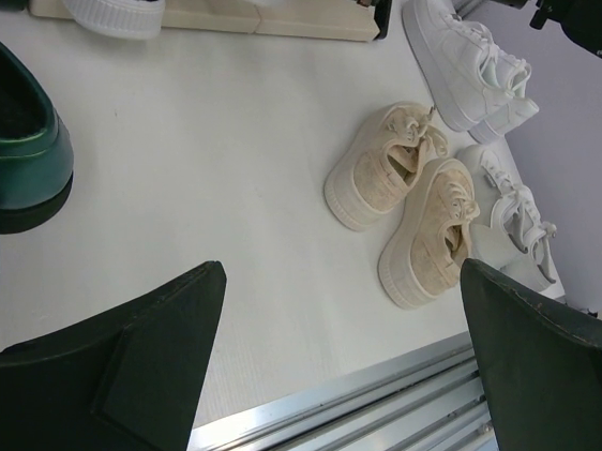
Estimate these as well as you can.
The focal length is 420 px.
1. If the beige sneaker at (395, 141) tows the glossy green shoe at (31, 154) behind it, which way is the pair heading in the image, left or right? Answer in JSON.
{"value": "right"}
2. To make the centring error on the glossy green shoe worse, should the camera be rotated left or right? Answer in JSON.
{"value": "right"}
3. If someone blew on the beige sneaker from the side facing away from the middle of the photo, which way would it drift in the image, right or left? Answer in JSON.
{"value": "left"}
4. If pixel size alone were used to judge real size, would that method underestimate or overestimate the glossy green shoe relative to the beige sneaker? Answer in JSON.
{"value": "overestimate"}
